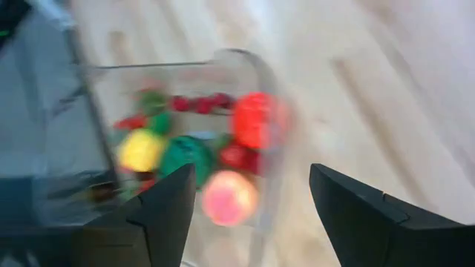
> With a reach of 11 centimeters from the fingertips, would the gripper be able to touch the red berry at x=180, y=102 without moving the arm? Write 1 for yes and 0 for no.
0
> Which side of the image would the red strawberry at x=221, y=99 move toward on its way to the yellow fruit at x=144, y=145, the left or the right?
left
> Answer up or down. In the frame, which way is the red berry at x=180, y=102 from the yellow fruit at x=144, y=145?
up
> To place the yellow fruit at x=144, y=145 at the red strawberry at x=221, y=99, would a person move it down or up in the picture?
up
